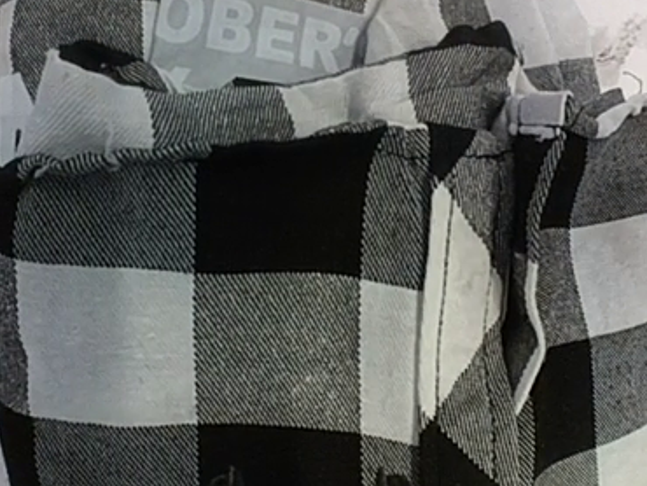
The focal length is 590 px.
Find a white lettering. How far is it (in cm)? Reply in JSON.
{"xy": [271, 16], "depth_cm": 16.5}
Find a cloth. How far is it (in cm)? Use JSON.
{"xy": [331, 278], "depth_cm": 14.0}
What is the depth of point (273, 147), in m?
0.13
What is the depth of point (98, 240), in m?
0.12
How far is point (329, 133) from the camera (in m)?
0.13
